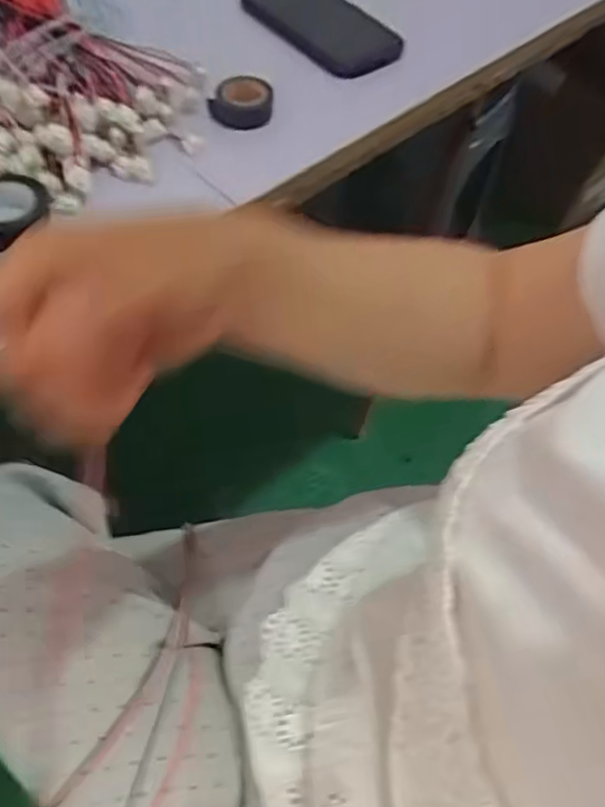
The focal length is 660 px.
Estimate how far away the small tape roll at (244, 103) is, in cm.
56.5
